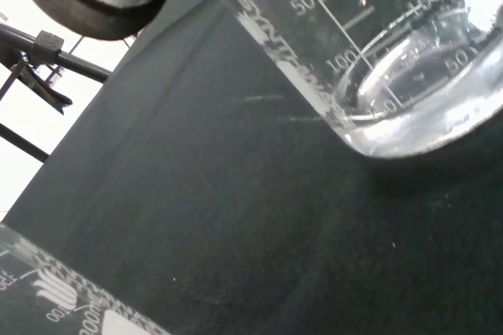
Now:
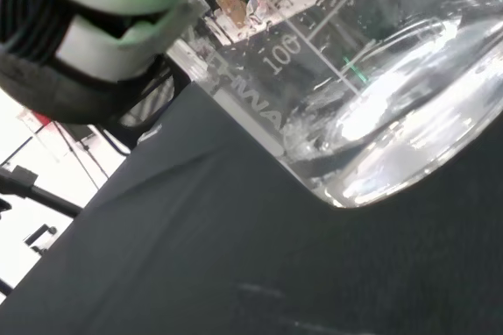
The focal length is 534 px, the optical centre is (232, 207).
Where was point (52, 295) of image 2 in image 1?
[80, 151]
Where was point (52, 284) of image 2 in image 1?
[81, 143]
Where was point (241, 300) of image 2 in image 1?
[240, 113]
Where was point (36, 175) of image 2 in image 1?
[62, 40]
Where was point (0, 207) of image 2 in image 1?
[61, 102]
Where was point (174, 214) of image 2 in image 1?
[189, 53]
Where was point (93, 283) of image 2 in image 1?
[114, 133]
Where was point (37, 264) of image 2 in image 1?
[71, 129]
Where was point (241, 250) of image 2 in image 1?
[246, 67]
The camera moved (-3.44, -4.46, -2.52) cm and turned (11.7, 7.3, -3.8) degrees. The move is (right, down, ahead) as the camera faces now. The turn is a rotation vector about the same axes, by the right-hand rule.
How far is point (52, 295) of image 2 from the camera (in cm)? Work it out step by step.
In image 1: (80, 151)
Lens distortion: small
With the camera's turn undone = (80, 151) rotated by (-11.7, -7.3, 3.8) degrees = (4, 248)
Disparity in x = 4 - 52 = -48 px
Pixels from centre = 4 - 232 = -228 px
Depth = (focal length * move right - pixels from centre * move ahead) / disparity = (534 * (-3.44) - (-228) * (-2.52)) / (-48) = (-1836.96 - 574.56) / (-48) = -2411.52 / (-48) = 50.2 cm
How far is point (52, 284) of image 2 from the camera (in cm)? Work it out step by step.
In image 1: (81, 143)
Lens distortion: small
With the camera's turn undone = (81, 143) rotated by (-11.7, -7.3, 3.8) degrees = (6, 240)
Disparity in x = 6 - 52 = -46 px
Pixels from centre = 6 - 232 = -226 px
Depth = (focal length * move right - pixels from centre * move ahead) / disparity = (534 * (-3.44) - (-226) * (-2.52)) / (-46) = (-1836.96 - 569.52) / (-46) = -2406.48 / (-46) = 52.3 cm
